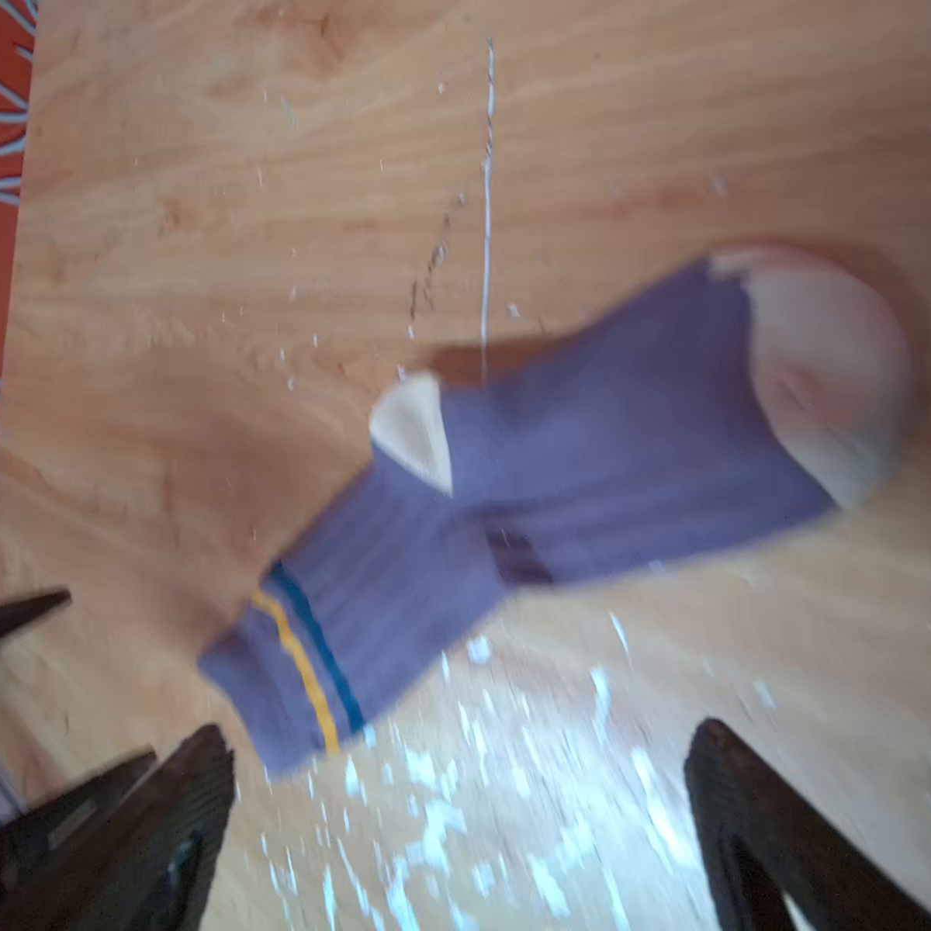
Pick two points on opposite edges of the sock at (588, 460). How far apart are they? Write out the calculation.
Physical size ≈ 32.4 cm
Edges: (222, 634), (892, 317)
Size in the image = √((892 - 222)² + (634 - 317)²) = 741 px
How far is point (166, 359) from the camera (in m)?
0.361
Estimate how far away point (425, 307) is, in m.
0.242
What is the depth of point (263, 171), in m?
0.310
